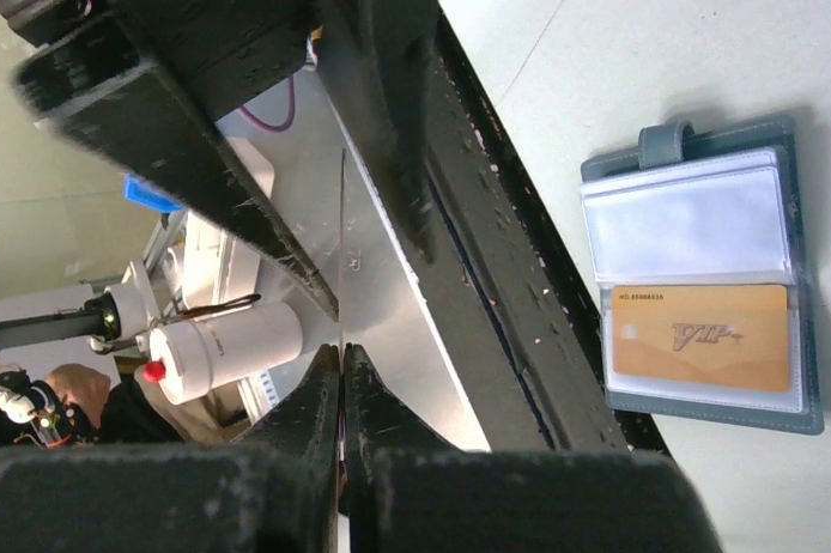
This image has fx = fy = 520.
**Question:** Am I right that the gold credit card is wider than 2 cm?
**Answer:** yes

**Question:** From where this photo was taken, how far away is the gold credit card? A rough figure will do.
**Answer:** 28 cm

